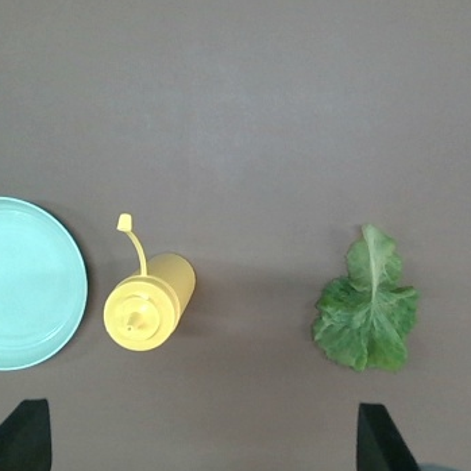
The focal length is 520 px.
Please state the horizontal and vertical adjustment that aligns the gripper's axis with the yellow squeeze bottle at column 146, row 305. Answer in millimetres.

67 mm to the left and 37 mm down

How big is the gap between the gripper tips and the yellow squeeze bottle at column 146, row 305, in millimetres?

roughly 277 mm

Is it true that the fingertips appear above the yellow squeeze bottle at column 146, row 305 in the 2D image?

no

